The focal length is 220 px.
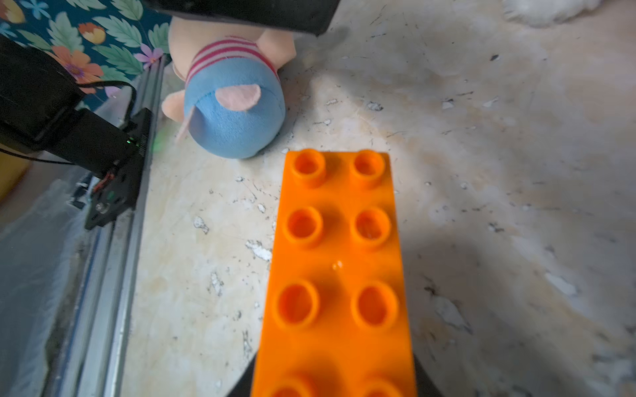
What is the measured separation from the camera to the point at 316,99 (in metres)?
0.214

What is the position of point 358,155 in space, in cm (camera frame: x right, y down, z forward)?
(1.0, -1.1, 7.0)

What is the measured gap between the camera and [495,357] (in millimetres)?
91

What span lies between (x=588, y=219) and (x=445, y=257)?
61 millimetres

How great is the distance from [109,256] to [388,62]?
33.6 cm

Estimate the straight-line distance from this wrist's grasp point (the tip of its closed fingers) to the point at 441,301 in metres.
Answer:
0.055

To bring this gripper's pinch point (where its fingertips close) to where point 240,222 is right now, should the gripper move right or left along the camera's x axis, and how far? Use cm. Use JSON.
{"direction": "left", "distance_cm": 7.1}

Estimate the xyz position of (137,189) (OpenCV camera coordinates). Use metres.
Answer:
(-0.233, -0.005, 0.274)

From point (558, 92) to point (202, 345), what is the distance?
0.262 meters

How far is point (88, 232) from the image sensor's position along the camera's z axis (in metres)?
0.279

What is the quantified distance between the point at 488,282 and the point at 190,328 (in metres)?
0.186

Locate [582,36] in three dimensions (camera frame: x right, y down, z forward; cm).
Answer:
(15.6, -9.0, 13.6)

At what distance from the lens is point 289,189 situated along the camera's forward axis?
0.226 feet

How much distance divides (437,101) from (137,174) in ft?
1.137

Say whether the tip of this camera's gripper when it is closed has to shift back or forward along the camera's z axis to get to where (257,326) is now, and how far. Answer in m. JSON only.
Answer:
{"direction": "forward", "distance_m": 0.043}

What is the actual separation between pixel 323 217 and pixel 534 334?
0.100 metres

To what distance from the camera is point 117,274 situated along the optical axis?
220 millimetres

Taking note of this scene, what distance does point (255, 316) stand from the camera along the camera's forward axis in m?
0.142

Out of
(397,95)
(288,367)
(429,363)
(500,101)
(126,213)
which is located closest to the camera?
(288,367)

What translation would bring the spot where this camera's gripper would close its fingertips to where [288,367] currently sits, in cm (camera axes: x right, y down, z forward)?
(-0.9, -1.5, -4.6)

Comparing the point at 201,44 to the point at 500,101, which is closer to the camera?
the point at 500,101

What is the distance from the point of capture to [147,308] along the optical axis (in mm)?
183

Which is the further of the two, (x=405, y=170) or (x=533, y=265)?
(x=405, y=170)

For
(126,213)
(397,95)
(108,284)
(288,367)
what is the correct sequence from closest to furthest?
(288,367) < (397,95) < (108,284) < (126,213)

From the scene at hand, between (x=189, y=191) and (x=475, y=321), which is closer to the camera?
(x=475, y=321)

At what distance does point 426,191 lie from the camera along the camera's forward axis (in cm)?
13.3

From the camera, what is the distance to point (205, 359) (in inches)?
5.61
